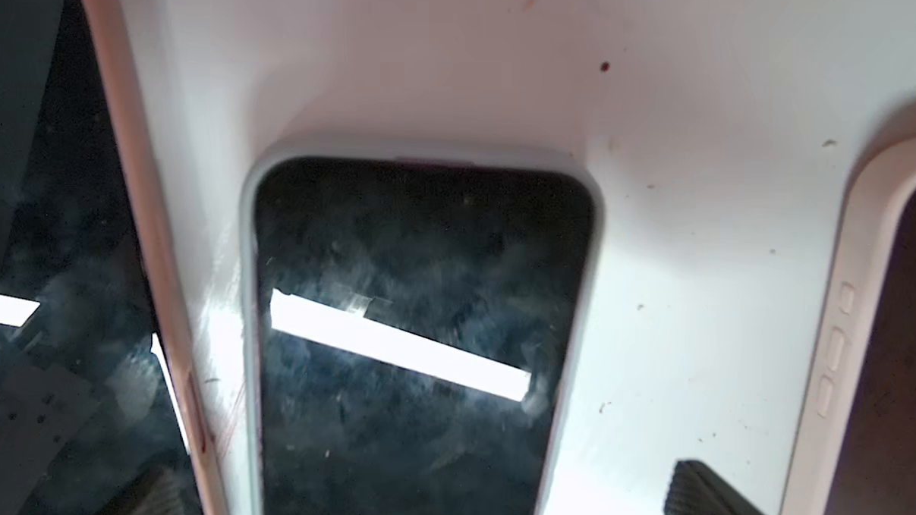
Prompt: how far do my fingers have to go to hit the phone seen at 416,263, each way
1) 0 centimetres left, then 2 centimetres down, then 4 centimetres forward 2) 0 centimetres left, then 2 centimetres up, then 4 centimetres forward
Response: 2) 0 centimetres left, then 2 centimetres up, then 4 centimetres forward

